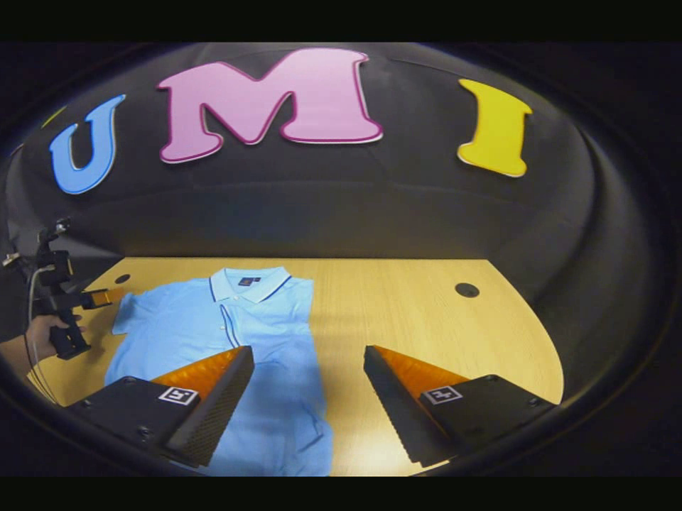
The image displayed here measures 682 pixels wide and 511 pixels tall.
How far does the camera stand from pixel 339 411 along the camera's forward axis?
0.222m

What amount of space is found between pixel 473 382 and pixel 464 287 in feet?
1.454

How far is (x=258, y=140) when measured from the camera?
0.292 m

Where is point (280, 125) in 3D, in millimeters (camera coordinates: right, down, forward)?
(-83, -223, 280)

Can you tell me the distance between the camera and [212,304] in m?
0.382

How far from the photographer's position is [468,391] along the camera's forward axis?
0.069 m

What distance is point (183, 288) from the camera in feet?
1.363

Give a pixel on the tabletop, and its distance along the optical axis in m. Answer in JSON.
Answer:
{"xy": [421, 313], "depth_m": 0.391}

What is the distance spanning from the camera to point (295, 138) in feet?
0.981

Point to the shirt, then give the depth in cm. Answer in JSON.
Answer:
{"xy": [222, 334], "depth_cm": 32.5}

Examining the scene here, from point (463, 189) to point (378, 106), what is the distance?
24.1 cm

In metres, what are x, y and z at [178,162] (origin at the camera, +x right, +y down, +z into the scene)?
(-0.281, -0.196, 0.296)

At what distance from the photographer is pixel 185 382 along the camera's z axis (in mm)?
72

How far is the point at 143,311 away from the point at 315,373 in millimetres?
384

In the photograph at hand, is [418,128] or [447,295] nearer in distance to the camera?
[418,128]

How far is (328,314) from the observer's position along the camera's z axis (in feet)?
1.266

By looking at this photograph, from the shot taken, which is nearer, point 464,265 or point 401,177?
point 401,177

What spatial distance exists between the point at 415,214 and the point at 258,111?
0.357m

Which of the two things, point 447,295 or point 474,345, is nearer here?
point 474,345
